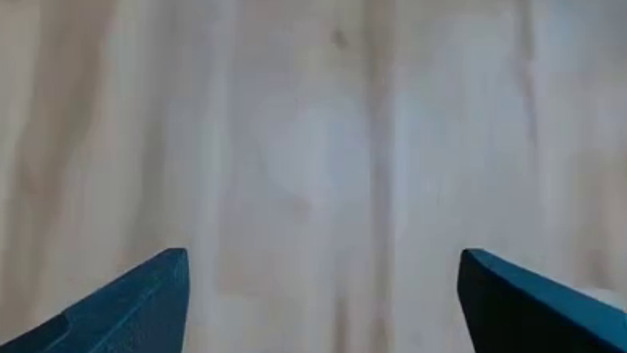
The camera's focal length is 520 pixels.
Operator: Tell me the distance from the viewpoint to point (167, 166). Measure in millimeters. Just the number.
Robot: 233
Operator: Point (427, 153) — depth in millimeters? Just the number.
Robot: 274
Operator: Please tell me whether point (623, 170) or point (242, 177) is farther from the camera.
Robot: point (623, 170)
